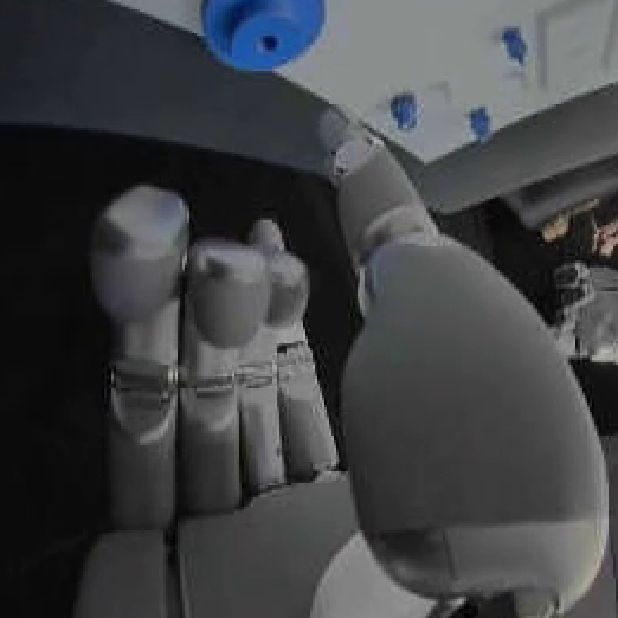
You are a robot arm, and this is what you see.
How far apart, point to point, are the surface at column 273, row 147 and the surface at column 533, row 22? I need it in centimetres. Roughly 23.8 centimetres in a straight line.
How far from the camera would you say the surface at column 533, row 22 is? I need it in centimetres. It's roughly 14.9 centimetres from the lens.
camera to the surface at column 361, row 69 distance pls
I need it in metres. 0.196 metres from the camera.
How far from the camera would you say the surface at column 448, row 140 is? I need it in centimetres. 33.1 centimetres or so.
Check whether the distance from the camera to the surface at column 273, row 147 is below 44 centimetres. yes
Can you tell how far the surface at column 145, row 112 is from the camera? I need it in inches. Maybe 7.6 inches.
